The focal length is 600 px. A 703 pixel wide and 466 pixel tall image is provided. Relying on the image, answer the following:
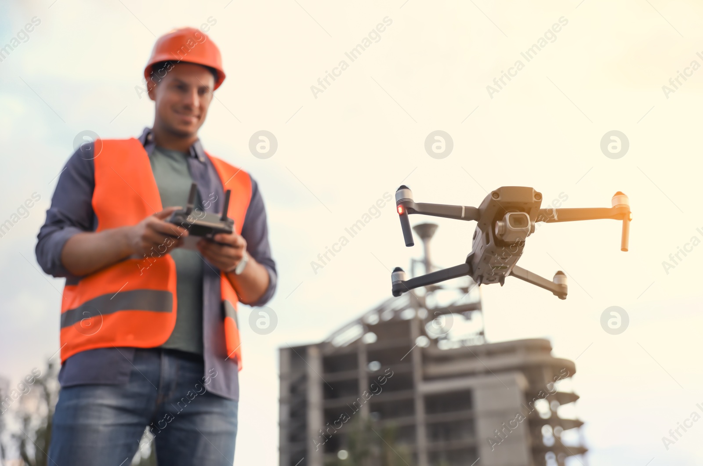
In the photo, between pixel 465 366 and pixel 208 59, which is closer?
pixel 208 59

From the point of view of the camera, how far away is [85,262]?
146 cm

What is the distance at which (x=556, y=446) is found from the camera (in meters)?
28.0

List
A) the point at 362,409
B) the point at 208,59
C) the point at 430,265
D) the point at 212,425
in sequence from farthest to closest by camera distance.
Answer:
the point at 362,409 > the point at 430,265 > the point at 208,59 > the point at 212,425

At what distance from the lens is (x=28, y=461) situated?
3.12 m

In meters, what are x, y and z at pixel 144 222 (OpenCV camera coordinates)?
(-0.48, -0.02, 1.37)

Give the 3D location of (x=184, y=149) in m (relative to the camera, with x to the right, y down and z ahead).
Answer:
(-0.51, -0.25, 1.82)

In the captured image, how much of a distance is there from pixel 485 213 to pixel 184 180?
92 centimetres

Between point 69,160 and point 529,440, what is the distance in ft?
94.7

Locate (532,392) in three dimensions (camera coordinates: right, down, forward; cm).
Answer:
(909, 802, 2997)

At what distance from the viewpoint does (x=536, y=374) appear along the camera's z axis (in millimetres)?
29312

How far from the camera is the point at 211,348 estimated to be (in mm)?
1491

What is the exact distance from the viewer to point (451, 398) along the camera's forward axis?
29.0 meters

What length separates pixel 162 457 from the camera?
1456mm

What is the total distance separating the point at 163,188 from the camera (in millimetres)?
1663

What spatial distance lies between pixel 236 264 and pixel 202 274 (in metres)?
0.12

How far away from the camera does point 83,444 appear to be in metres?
1.31

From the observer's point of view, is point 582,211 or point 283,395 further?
point 283,395

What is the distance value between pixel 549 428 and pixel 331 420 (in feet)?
34.8

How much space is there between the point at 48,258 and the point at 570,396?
26122mm

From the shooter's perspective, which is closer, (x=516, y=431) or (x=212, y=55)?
(x=212, y=55)

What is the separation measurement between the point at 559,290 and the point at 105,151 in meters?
1.51

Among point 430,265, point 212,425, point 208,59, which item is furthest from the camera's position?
point 430,265
